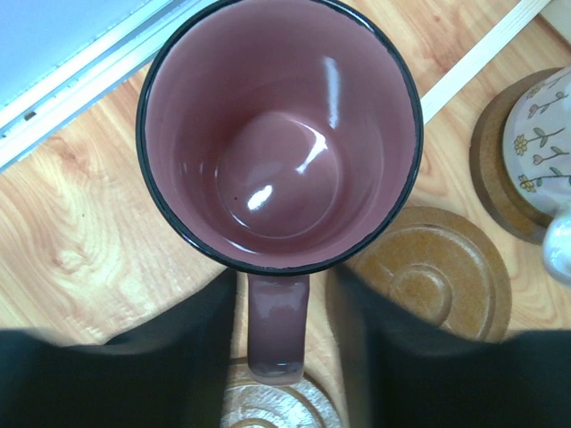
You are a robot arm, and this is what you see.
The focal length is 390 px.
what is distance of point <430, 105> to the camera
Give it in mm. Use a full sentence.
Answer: Relative to the camera, point <430, 105> sits at a depth of 217 mm.
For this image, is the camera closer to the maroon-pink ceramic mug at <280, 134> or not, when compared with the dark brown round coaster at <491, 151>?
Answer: yes
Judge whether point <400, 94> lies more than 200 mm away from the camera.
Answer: no
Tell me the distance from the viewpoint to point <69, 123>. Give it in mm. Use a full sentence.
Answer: The distance from the camera to point <69, 123> is 232 mm.
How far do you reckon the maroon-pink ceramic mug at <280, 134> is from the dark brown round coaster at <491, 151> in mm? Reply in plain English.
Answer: Straight-line distance, the maroon-pink ceramic mug at <280, 134> to the dark brown round coaster at <491, 151>: 154 mm.
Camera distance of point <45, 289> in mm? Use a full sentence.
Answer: The distance between the lens and point <45, 289> is 226 mm.
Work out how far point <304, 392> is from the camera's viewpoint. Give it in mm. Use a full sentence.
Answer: Along the camera's viewing axis, point <304, 392> is 221 mm out.
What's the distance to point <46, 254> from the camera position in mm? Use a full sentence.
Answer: From where the picture was taken, point <46, 254> is about 228 mm away.
